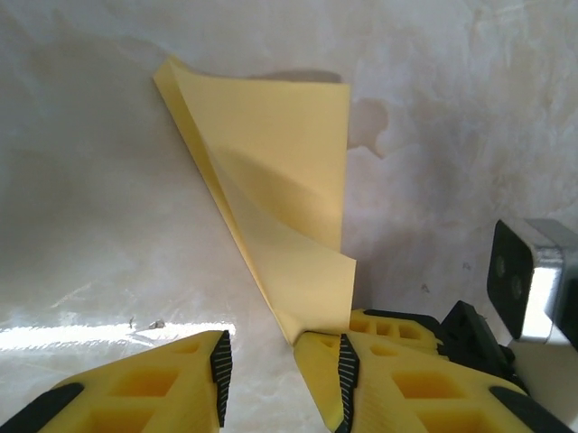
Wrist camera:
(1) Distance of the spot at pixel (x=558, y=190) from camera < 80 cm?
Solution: yes
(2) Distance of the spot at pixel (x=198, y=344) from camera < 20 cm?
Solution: yes
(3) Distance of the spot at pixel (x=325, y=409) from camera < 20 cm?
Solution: yes
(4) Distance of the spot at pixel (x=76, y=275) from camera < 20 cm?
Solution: yes
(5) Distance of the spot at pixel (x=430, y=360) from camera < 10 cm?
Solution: yes
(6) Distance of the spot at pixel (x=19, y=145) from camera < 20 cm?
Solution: yes
